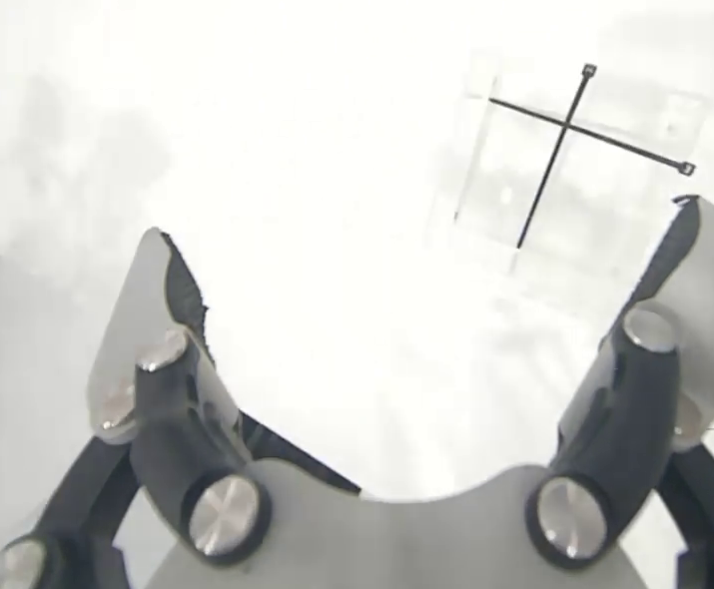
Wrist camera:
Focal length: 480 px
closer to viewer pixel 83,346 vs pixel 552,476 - Pixel 552,476.
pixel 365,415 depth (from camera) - 0.309 metres.
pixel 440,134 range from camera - 0.226 metres.
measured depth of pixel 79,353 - 1.789 metres.
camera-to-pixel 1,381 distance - 2.149 metres.
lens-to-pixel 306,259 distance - 0.294 metres.
